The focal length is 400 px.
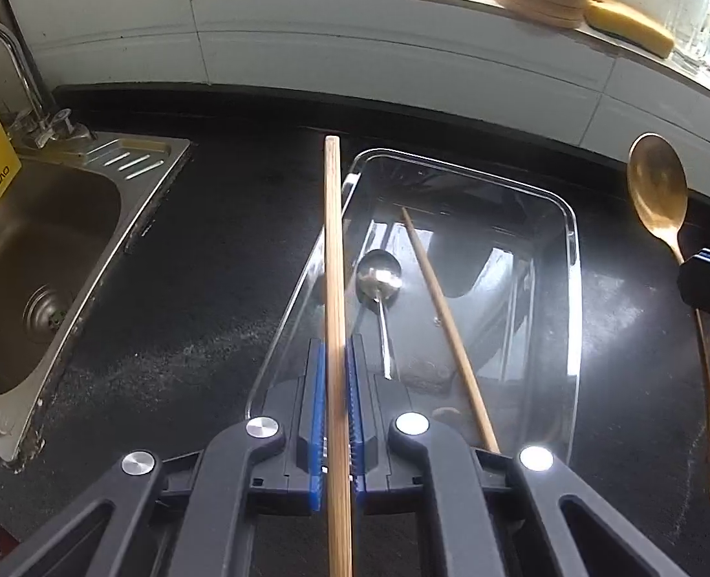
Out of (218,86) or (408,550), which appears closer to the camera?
(408,550)

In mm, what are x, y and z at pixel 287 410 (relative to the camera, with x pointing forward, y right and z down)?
(91, -16, 29)

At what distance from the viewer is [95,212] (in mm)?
360

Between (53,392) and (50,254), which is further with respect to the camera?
(50,254)

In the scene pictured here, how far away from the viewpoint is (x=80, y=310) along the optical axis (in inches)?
11.52

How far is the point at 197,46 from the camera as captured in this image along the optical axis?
1.224ft

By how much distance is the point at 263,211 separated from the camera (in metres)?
0.366

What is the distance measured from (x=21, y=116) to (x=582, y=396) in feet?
2.423

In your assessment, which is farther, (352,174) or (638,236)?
(638,236)

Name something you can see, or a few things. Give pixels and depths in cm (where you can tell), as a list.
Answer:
- long wooden chopstick (332,232): 14.5 cm
- clear plastic tray (575,284)
- steel sink (25,251): 33.2 cm
- silver spoon (379,277): 32.9 cm

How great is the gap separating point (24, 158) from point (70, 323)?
323mm

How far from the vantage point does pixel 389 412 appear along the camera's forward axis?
0.298 feet

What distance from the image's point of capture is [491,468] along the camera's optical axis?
77mm

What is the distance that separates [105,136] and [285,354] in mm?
399

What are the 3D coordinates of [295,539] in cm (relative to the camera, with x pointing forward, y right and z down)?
(22.9, -3.7, 17.1)

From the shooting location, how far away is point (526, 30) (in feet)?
0.940

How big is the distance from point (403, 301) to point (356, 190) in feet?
0.335

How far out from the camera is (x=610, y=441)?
261 mm
